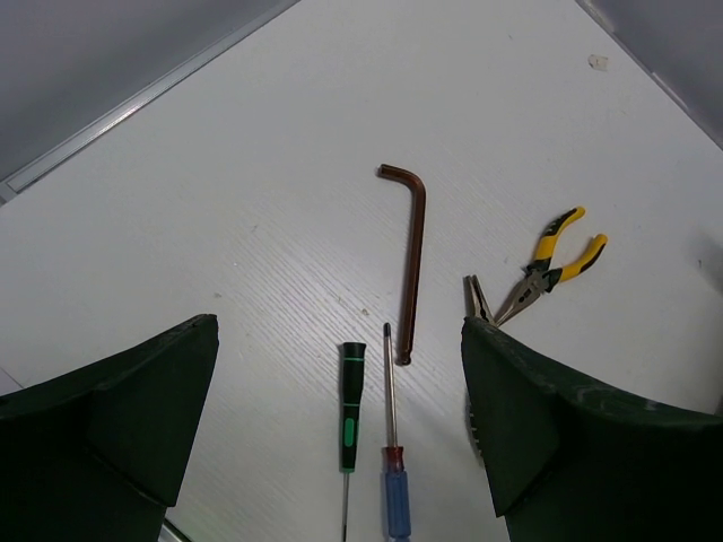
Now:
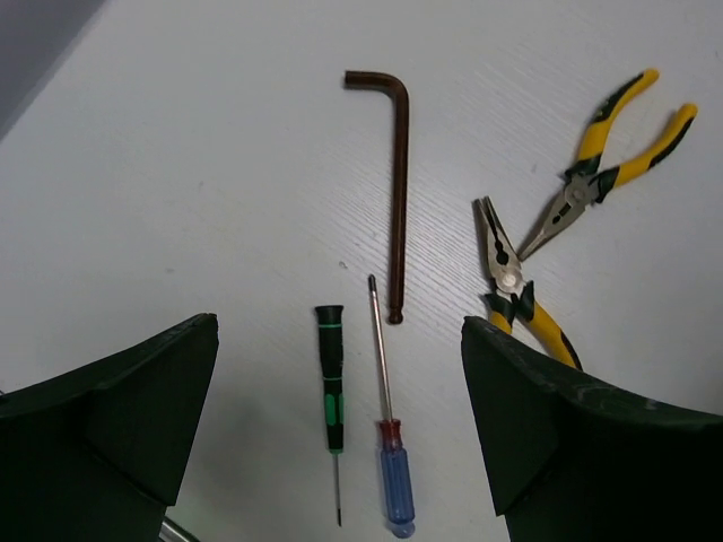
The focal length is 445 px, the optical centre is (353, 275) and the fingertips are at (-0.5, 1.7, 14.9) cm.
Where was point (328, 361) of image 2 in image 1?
[350, 389]
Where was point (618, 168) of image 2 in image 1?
[561, 269]
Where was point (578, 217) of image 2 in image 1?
[535, 300]
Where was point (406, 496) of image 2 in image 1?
[404, 513]
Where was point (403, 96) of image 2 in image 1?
[422, 190]
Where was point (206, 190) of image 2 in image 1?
[258, 233]
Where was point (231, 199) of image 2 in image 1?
[278, 245]
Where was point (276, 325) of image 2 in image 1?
[305, 357]
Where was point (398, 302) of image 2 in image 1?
[408, 346]
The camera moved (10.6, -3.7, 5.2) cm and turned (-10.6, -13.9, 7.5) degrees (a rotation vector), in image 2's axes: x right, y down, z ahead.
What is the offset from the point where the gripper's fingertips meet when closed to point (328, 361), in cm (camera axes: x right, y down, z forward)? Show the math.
Same point in image 1: (350, 389)
Lens distortion: small
Without the rotation = (350, 389) rotated by (10.6, 13.9, -7.5) degrees = (468, 299)
Shift in x = 468 − 328 = 140 px
Pixels from centre = 468 − 353 = 115 px
Depth = (focal length × move right − pixels from centre × move ahead) / shift = (445 × 10.6 − 115 × 5.2) / 140 = (4717 − 598) / 140 = 4119 / 140 = 29.4 cm
Right of the camera = (x − centre x) × depth / focal length = (328 − 353) × 29.4 / 445 = -1.7 cm
Down from the camera = (y − centre y) × depth / focal length = (361 − 275) × 29.4 / 445 = 5.7 cm
Offset = (right, down, depth) − fingertips = (-1.7, 5.7, 29.4) − (-0.5, 1.7, 14.9) = (-1.2, 4.0, 14.5) cm
Would closing now pinch that exact spot? no
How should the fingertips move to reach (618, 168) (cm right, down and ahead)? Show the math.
Same point in image 1: (561, 269)
Lens distortion: small
Without the rotation = (561, 269) rotated by (10.6, 13.9, -7.5) degrees = (712, 136)
Shift in x = 712 − 618 = 94 px
Pixels from centre = 712 − 353 = 359 px
Depth = (focal length × move right − pixels from centre × move ahead) / shift = (445 × 10.6 − 359 × 5.2) / 94 = (4717 − 1866.8) / 94 = 2850.2 / 94 = 30.3 cm
Right of the camera ≈ 18.3 cm
Down from the camera ≈ -7.3 cm
Offset = (right, down, depth) − fingertips = (18.3, -7.3, 30.3) − (-0.5, 1.7, 14.9) = (18.8, -9.0, 15.4) cm
Would closing now pinch that exact spot? no
